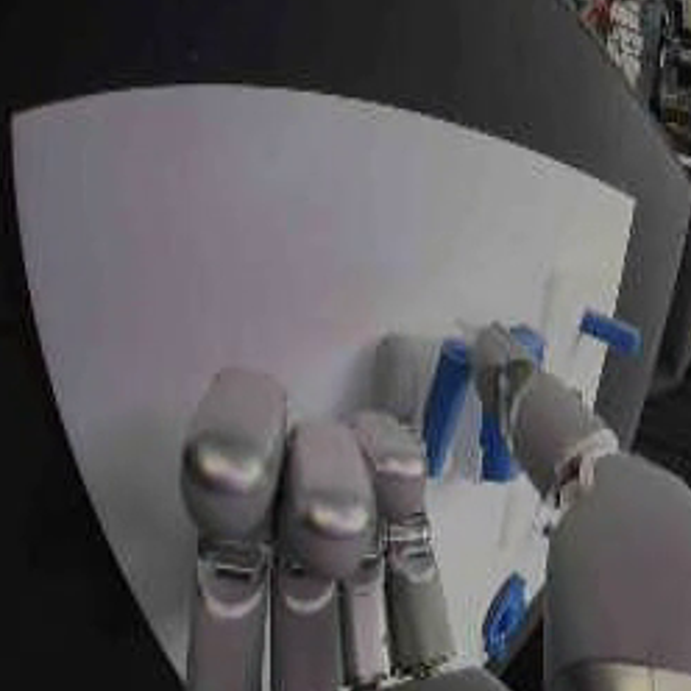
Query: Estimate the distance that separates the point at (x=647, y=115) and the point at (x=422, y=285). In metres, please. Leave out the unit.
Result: 0.293
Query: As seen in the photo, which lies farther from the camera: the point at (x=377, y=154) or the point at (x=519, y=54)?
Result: point at (x=519, y=54)
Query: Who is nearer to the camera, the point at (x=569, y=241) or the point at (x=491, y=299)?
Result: point at (x=491, y=299)
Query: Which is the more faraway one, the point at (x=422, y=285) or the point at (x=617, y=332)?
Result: point at (x=617, y=332)
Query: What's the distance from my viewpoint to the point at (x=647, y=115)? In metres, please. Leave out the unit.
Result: 0.245
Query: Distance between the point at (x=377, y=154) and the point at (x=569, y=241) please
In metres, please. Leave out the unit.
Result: 0.153
